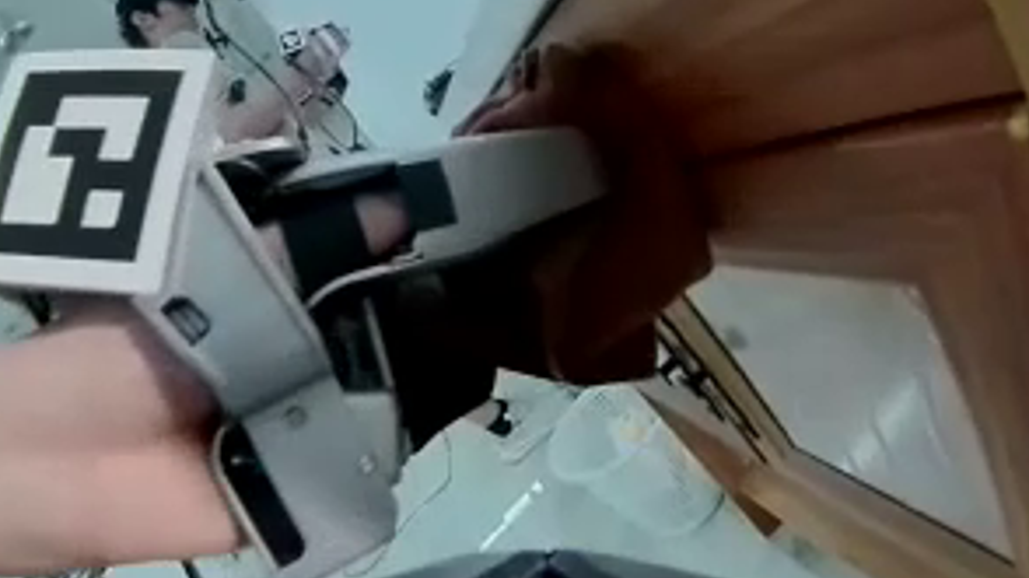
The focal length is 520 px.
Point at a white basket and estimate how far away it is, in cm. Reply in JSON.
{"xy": [645, 460], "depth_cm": 84.6}
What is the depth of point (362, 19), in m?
3.314
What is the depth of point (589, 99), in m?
0.168
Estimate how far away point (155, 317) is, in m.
0.106
